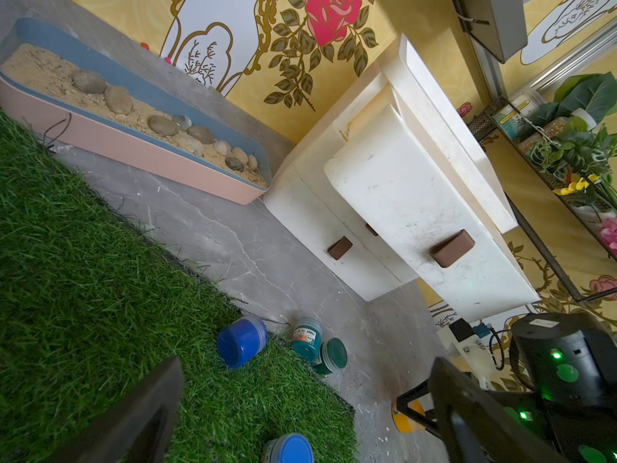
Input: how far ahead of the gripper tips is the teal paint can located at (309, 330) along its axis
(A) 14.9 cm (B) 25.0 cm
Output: (A)
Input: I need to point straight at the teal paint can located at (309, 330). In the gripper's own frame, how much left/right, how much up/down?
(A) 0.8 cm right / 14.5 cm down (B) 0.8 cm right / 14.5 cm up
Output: (A)
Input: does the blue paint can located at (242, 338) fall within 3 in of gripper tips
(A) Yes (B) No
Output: (B)
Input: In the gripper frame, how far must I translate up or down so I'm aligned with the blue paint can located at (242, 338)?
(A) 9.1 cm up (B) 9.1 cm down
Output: (B)
